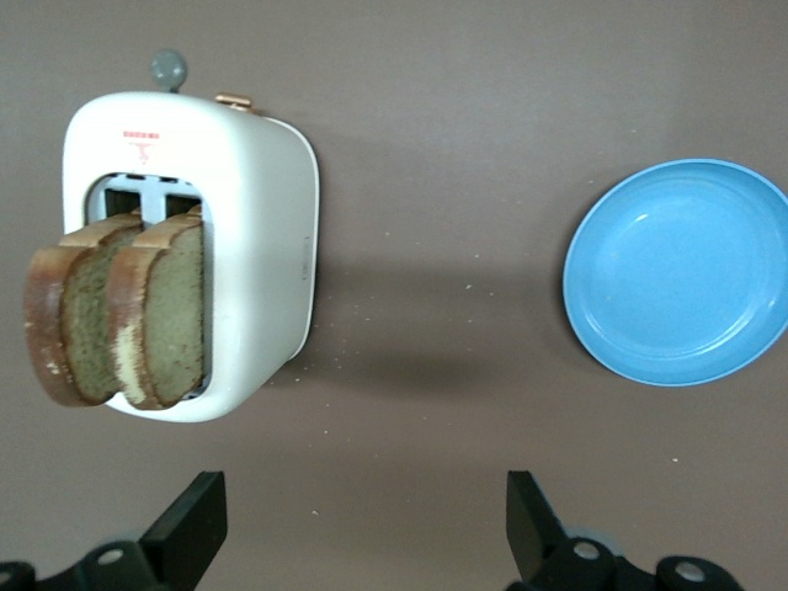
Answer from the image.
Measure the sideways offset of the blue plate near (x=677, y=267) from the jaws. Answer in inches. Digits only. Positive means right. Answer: +10.2
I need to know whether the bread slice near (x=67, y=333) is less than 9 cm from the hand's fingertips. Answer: nope
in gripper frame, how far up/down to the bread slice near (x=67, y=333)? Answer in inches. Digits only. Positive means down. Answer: -1.5
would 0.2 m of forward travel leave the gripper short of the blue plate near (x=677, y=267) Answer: yep
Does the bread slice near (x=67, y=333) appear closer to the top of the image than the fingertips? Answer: yep
